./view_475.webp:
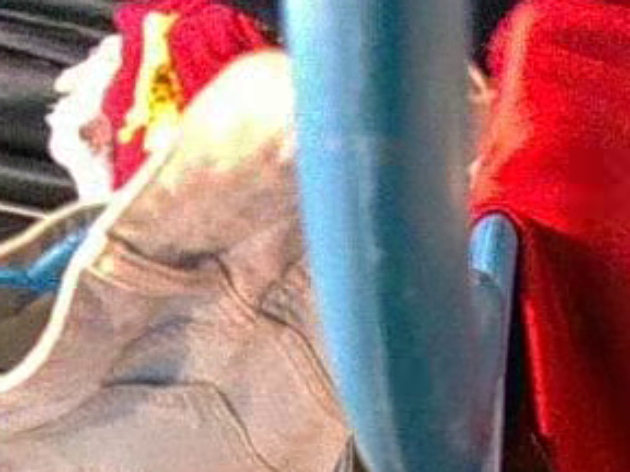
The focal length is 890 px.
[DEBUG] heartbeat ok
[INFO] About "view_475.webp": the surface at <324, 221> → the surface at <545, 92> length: 9.0 cm
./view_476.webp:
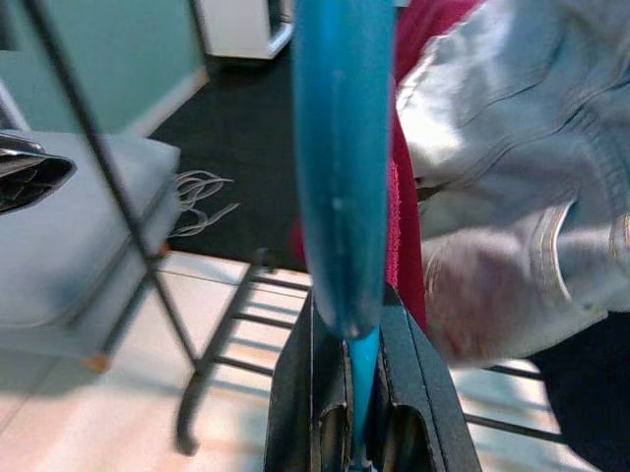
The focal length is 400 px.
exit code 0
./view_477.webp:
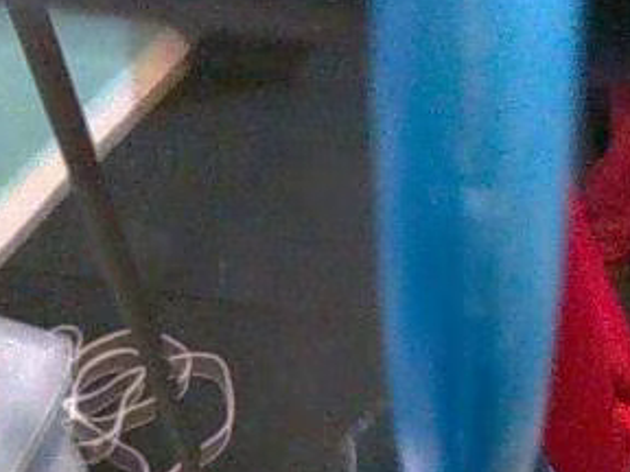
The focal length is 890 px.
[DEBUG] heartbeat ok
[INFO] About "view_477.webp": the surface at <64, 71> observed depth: 48.9 cm
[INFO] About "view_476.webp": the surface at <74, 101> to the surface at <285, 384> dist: 49.3 cm
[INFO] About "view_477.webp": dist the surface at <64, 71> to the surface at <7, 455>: 42.5 cm
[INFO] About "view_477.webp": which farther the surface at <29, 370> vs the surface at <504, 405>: the surface at <29, 370>
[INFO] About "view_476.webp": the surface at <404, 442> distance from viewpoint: 6.8 cm
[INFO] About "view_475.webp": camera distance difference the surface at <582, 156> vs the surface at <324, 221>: 6.9 cm
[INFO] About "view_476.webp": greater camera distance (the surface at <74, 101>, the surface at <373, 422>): the surface at <74, 101>
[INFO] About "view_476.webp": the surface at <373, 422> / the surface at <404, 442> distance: 0.6 cm
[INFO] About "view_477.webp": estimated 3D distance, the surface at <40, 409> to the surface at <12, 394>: 4.0 cm
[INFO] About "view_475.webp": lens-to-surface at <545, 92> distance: 13.7 cm
